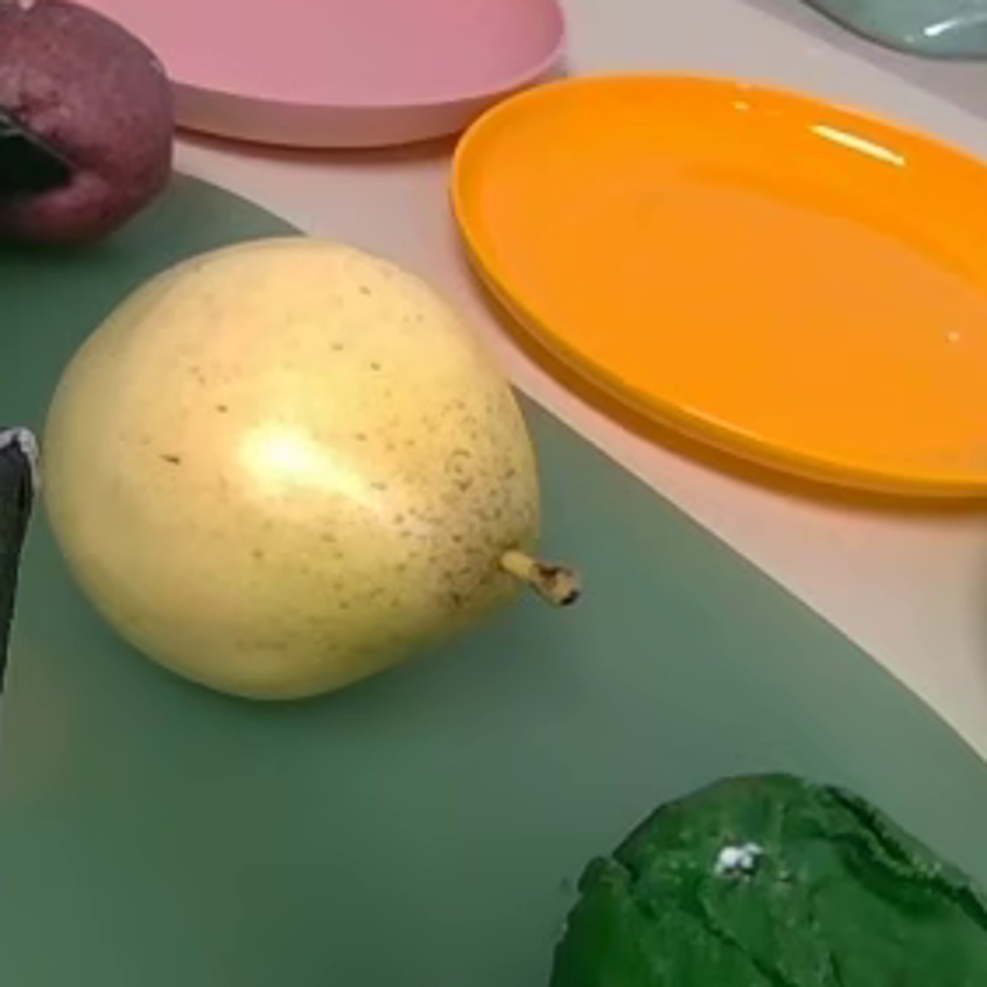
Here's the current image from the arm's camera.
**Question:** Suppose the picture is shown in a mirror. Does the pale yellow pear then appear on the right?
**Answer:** yes

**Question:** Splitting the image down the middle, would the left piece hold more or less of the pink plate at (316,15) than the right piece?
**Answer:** more

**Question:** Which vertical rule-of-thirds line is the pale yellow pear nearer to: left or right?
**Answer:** left

